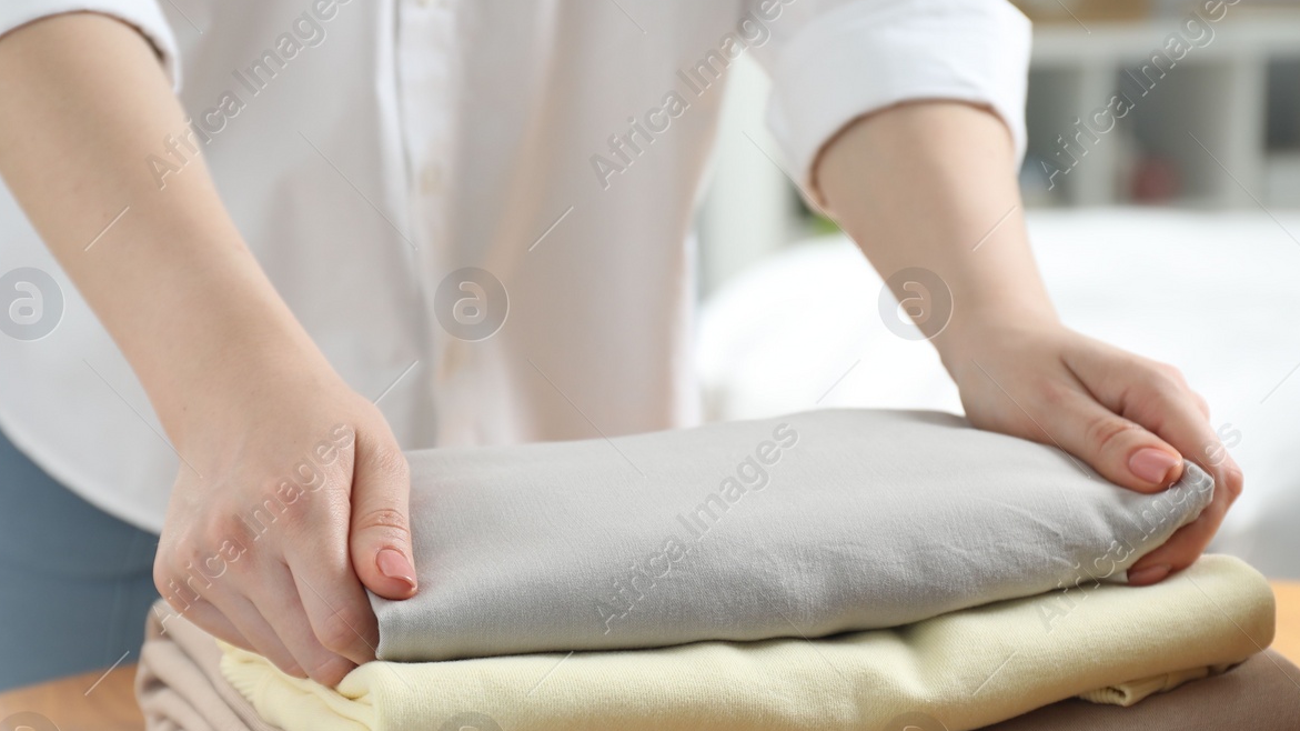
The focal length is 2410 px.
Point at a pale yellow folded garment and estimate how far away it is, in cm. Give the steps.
Location: (776, 684)
Endpoints: (272, 720), (1267, 636)
Span in the image = sqrt((1267 - 272)^2 + (720 - 636)^2) = 999 px
Real span ≈ 31.0 cm
Distance = focal length * real span / span in the image = 2410 * 31.0 / 999 = 74.8 cm
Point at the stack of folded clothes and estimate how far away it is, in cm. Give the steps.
Location: (752, 669)
Endpoints: (148, 713), (1267, 624)
Span in the image = sqrt((1267 - 148)^2 + (713 - 624)^2) = 1123 px
Real span ≈ 35.3 cm
Distance = focal length * real span / span in the image = 2410 * 35.3 / 1123 = 75.8 cm
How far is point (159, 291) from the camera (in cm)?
80.3
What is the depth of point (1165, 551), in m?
0.823
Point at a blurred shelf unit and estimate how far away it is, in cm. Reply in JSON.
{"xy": [1220, 112], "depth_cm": 342.1}
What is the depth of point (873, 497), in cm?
78.3
